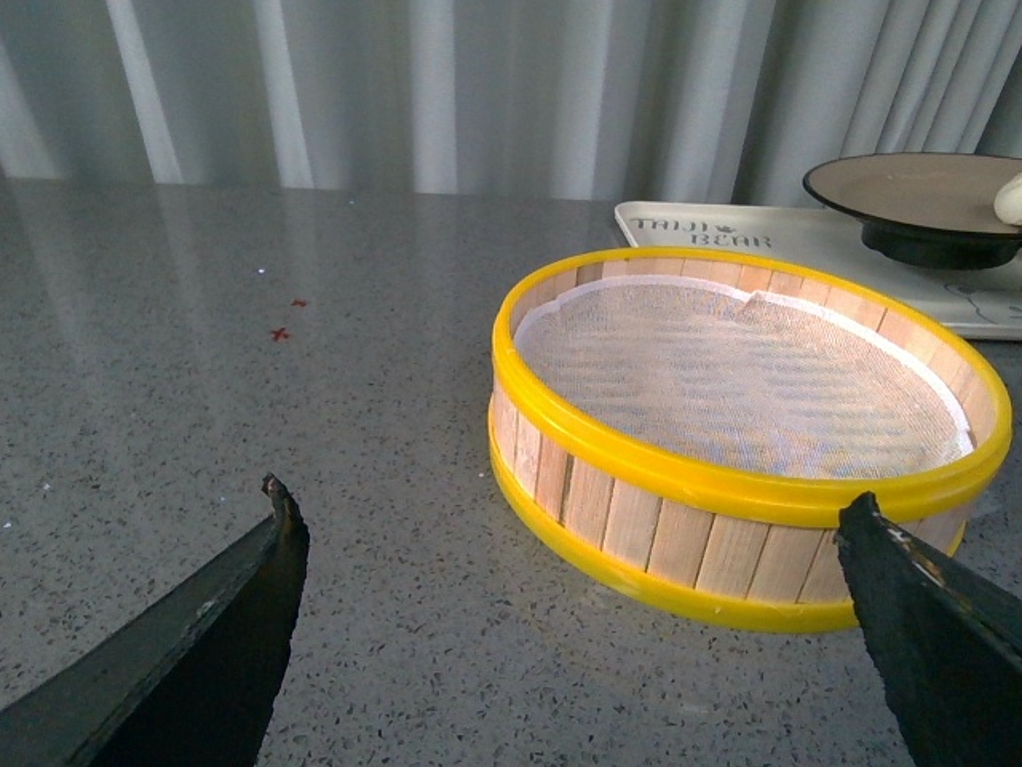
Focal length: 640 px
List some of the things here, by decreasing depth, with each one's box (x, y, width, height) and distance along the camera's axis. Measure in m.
- white rectangular tray: [615, 201, 407, 139]; 0.506 m
- white object: [993, 174, 29, 51]; 0.481 m
- round wooden tray: [489, 248, 522, 383]; 0.218 m

